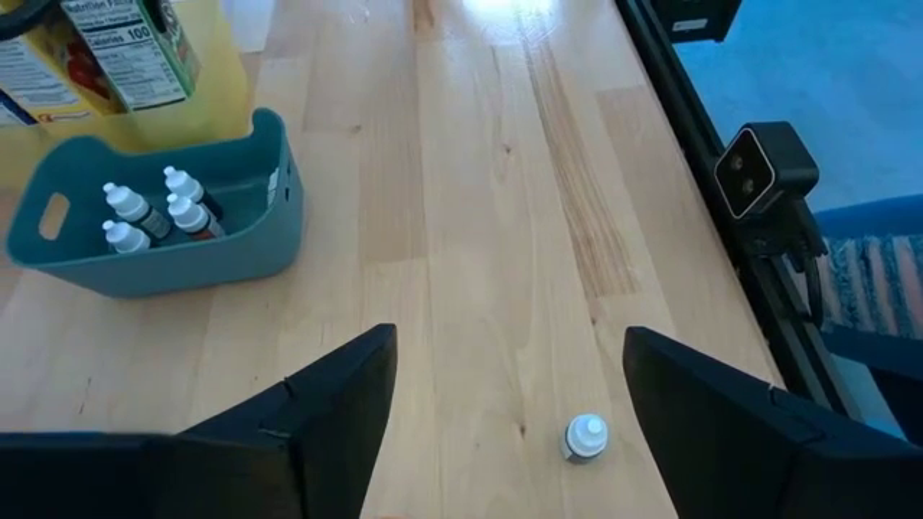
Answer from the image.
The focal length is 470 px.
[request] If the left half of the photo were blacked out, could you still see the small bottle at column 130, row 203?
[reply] No
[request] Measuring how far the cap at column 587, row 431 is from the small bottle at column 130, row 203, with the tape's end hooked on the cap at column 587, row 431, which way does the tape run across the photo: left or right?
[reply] Left
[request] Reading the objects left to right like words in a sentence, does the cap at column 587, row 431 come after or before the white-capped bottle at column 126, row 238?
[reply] After
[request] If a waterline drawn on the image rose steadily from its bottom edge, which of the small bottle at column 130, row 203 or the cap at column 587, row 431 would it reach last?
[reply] The small bottle
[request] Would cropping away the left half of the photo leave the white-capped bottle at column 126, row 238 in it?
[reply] No
